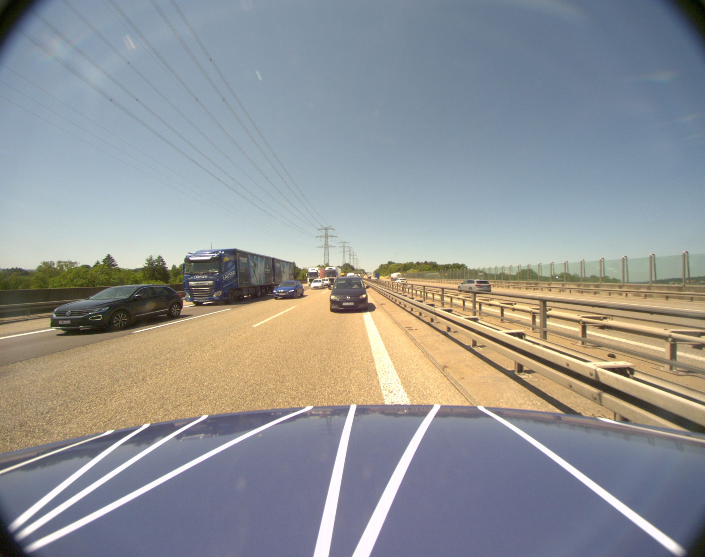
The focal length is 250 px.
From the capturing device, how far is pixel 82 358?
5.79 m

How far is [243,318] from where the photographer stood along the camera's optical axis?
11.1 meters

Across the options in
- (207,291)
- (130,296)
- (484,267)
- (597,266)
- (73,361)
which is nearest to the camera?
(73,361)

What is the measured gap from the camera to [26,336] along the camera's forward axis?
28.0ft

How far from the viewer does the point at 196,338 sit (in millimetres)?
7427

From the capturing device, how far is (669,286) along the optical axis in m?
18.7

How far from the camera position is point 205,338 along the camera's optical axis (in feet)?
24.3

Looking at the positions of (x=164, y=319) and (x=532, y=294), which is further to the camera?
(x=532, y=294)

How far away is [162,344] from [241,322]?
3.28 metres

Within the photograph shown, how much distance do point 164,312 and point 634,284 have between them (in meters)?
33.6

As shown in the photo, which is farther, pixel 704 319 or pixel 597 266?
pixel 597 266

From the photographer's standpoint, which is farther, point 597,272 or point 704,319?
point 597,272

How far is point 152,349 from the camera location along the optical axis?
252 inches

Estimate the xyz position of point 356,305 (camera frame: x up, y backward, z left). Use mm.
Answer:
(-1064, -10789, -105)

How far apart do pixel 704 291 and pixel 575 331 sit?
72.5 ft

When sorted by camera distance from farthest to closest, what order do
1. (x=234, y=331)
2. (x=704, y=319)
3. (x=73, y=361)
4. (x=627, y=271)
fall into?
(x=627, y=271) → (x=704, y=319) → (x=234, y=331) → (x=73, y=361)

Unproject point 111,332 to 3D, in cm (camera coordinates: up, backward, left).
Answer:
(-170, -818, 802)

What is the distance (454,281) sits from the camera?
5704 cm

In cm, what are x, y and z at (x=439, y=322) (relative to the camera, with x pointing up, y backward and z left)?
(-96, -579, -201)

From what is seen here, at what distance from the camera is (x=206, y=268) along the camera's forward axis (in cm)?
1735

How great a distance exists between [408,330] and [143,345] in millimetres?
7485

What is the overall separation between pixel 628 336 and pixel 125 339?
1202cm

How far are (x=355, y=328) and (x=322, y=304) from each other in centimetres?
761
